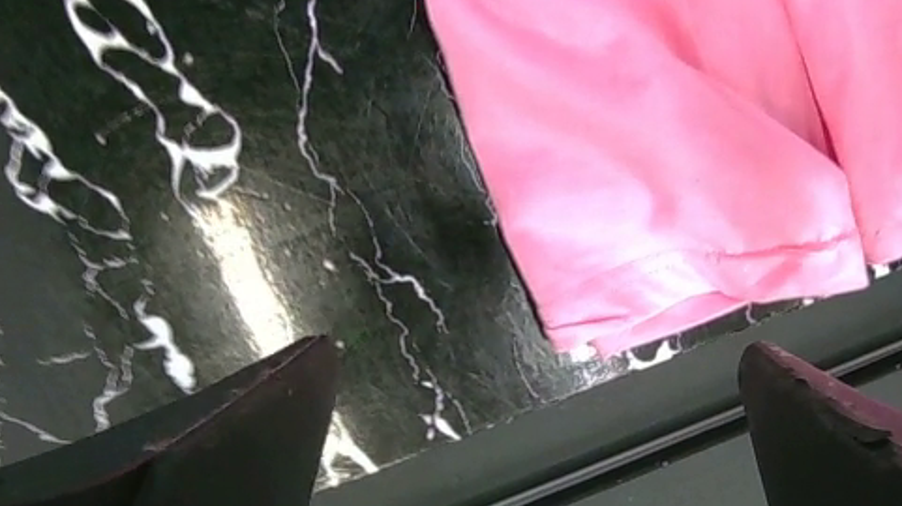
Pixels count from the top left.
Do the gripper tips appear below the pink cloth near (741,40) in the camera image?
Yes

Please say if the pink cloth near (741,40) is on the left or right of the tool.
Right

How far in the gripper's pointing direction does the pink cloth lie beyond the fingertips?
0.163 m

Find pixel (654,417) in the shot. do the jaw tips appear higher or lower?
Higher

